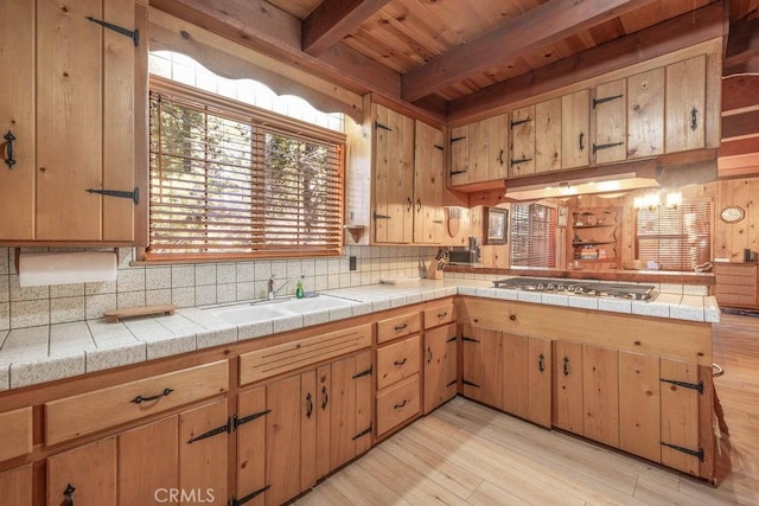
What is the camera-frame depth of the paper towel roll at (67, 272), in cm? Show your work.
Opposite edges: (18, 270), (117, 268)
True span across the line of sight ≈ 39.4 cm
Span in pixels = √((117 − 18)² + (270 − 268)²) = 99 px
Focal length ≈ 330 px
Distance = focal length × true span / span in pixels = 330 × 39.4 / 99 = 131.3 cm
